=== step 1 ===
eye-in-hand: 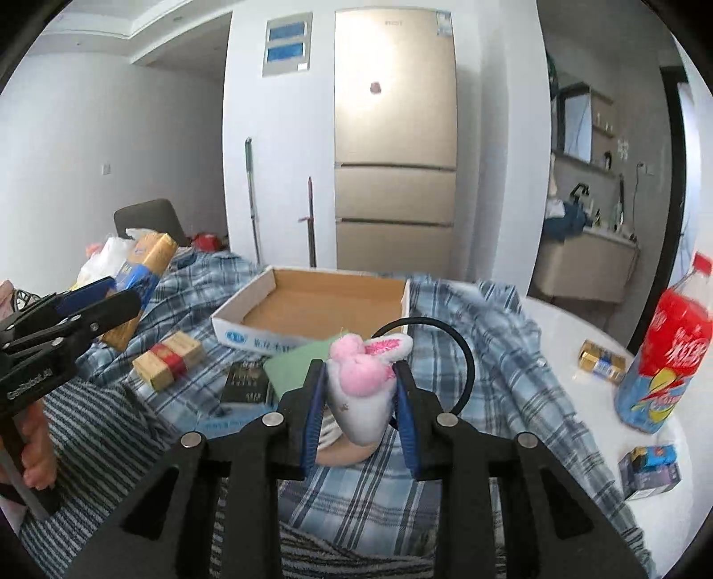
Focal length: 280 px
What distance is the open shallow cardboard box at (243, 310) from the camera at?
386 mm.

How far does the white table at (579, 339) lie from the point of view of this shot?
346 mm.

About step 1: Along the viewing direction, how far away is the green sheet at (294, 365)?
253 mm.

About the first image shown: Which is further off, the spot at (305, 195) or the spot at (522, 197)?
The spot at (305, 195).

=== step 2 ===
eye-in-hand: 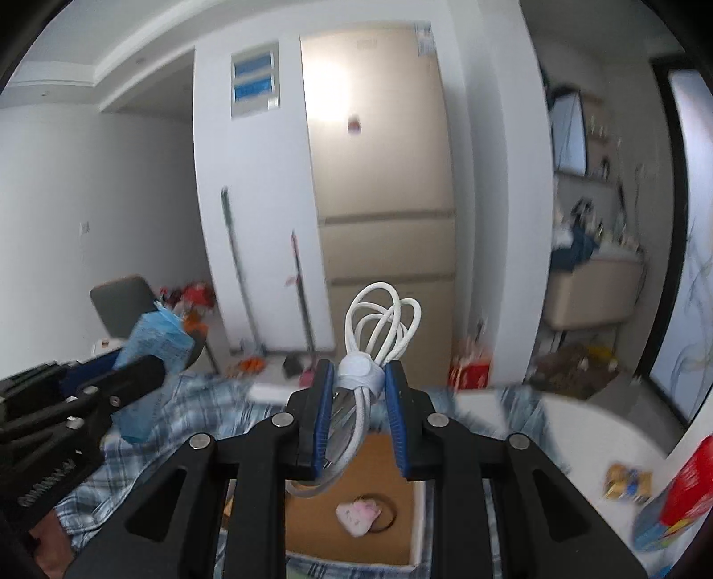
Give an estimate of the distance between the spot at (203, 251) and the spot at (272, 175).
2368 mm.

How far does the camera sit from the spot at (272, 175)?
1425 mm.

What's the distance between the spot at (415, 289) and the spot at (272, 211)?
972 mm.

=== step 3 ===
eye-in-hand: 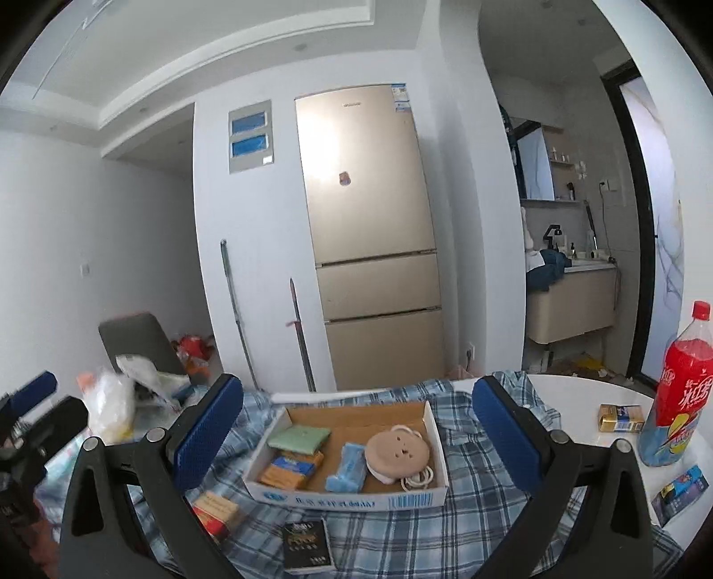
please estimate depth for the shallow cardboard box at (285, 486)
271 mm.

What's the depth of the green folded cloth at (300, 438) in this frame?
369 mm.

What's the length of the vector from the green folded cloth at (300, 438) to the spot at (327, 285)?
847 mm.

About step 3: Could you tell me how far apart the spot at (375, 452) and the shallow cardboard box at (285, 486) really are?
121 mm.

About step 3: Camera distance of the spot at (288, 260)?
1671 mm.

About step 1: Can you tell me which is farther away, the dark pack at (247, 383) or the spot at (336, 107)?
The spot at (336, 107).

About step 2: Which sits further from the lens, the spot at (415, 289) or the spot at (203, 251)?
The spot at (203, 251).

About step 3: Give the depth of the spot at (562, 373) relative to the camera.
1536 mm.

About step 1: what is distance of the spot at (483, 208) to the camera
1393 mm.

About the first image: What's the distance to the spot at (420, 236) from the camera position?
1159 mm.

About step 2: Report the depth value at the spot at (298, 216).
1509 mm.

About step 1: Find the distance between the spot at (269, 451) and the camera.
66 mm.

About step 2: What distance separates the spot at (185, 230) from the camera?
2849 mm.

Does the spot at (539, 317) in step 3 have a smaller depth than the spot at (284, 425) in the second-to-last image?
No.

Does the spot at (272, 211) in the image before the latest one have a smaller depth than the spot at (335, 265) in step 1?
Yes.

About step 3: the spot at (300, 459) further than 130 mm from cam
Yes.

